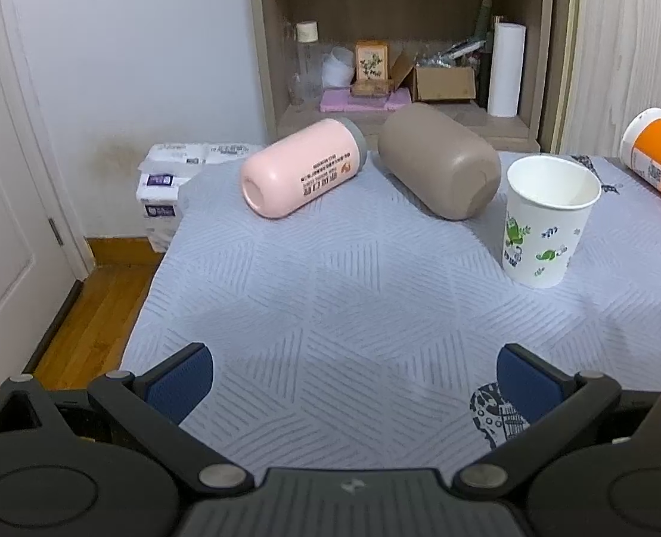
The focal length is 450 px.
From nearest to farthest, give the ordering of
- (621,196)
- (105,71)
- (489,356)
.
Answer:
(489,356), (621,196), (105,71)

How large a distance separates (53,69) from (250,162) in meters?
1.096

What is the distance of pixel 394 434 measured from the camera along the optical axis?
0.226 metres

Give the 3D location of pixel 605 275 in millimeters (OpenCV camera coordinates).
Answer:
(218, 8, 306)

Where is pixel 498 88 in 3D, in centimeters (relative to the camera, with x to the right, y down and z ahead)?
(30.5, -32.6, 72.4)

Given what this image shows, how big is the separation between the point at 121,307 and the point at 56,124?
620 millimetres

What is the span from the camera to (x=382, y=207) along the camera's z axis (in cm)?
39.3

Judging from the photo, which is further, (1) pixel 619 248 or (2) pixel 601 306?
(1) pixel 619 248

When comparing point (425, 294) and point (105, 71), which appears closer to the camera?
point (425, 294)

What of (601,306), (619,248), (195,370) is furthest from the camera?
(619,248)

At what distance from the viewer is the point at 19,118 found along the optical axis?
40.32 inches

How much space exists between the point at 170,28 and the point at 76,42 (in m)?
0.301

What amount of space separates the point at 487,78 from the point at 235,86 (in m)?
0.630

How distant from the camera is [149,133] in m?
1.157

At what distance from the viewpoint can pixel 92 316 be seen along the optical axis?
1.312 meters

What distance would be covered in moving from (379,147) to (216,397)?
0.890 ft

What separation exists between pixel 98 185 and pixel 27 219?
0.856ft

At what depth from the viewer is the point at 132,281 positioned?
1.430 metres

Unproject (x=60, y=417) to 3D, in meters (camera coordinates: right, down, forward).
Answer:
(-0.053, 0.030, 0.072)

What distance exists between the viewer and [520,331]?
273 mm

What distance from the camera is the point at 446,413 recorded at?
0.765 ft

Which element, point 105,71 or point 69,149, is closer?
point 105,71

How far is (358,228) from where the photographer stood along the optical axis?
37.1 cm
